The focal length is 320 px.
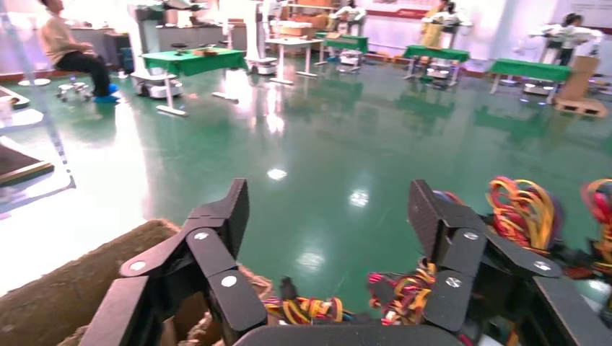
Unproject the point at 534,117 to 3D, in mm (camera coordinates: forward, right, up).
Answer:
(4780, 3462, 913)

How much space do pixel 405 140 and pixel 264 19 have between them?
13.585 ft

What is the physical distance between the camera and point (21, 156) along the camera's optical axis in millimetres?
1733

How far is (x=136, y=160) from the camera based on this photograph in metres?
2.778

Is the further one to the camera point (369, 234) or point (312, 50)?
point (312, 50)

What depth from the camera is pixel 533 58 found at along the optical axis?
653.9 cm

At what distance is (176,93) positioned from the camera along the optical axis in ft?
14.635

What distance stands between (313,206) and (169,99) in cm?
259.1

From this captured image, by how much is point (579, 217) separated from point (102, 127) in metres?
4.624

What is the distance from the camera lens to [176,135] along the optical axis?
3298 mm

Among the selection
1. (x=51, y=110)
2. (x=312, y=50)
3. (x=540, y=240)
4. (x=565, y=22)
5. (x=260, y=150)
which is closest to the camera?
(x=540, y=240)

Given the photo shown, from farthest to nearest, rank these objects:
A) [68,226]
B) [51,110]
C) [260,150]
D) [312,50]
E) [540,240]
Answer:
[312,50], [51,110], [260,150], [68,226], [540,240]

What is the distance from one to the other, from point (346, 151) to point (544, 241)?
294.2 centimetres

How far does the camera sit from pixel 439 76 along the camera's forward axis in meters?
6.944

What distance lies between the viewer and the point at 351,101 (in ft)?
15.963

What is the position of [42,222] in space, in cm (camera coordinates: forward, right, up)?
(194.0, -165.5, -28.6)

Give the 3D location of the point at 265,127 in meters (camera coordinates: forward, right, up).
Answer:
(3.691, -0.500, 0.579)

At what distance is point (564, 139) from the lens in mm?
3952

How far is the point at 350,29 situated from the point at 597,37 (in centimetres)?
471.0

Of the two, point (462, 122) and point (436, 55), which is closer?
point (462, 122)

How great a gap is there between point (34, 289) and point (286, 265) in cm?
149.2

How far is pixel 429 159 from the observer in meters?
3.216

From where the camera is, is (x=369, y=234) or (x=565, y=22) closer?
(x=369, y=234)
